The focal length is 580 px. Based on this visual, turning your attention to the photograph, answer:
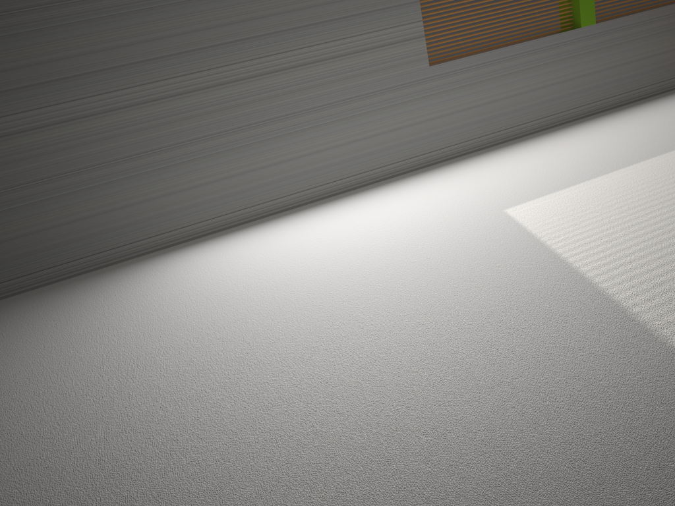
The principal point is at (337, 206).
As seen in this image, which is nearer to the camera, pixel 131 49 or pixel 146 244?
pixel 131 49

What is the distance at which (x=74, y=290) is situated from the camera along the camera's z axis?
317cm

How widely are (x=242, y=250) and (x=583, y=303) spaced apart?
1.82 meters

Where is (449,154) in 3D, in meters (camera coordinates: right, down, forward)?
(0.78, -0.36, 4.08)

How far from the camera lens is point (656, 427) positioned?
4.78 ft

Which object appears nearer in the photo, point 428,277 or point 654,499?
point 654,499

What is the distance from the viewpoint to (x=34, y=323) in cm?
286

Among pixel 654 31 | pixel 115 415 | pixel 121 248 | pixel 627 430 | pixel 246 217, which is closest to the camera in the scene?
pixel 627 430

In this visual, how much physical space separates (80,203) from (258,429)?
207 centimetres

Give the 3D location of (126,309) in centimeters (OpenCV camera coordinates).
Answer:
(-101, 49, 279)

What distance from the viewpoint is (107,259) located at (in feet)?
11.2

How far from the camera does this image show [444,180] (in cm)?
367

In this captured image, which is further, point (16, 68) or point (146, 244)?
point (146, 244)

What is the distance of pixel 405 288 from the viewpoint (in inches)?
95.4

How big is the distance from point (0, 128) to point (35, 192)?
381 millimetres

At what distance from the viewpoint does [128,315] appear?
2725 millimetres

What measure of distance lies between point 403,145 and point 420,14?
85cm

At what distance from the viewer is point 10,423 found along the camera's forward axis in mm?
2066

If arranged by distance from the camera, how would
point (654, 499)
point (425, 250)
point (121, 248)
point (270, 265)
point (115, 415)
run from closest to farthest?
point (654, 499), point (115, 415), point (425, 250), point (270, 265), point (121, 248)

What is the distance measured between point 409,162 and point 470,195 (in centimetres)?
75

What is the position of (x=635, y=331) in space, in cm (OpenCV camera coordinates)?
(94, 39, 184)

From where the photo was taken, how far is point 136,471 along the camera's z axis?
169cm

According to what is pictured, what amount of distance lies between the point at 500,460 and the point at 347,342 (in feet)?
2.53
